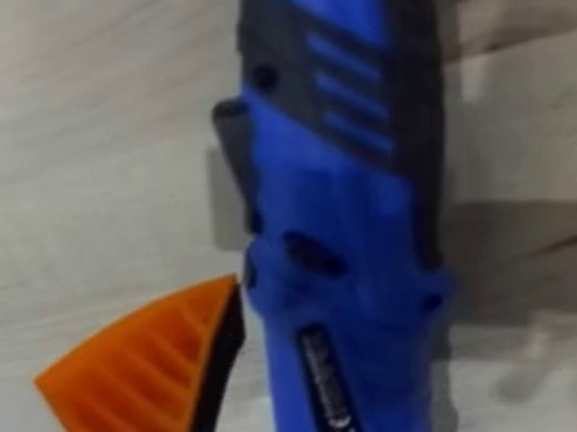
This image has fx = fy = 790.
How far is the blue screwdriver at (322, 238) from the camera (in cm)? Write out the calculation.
Physical size: about 5.0 cm
Edges: (250, 240), (439, 236)
Apparent size = sqrt((439 - 250)^2 + (240 - 236)^2) = 189 px
Depth = focal length * physical size / apparent size = 790 * 5.0 / 189 = 20.9 cm
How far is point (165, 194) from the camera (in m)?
0.246
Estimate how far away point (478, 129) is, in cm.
22.6
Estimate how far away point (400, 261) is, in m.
0.203
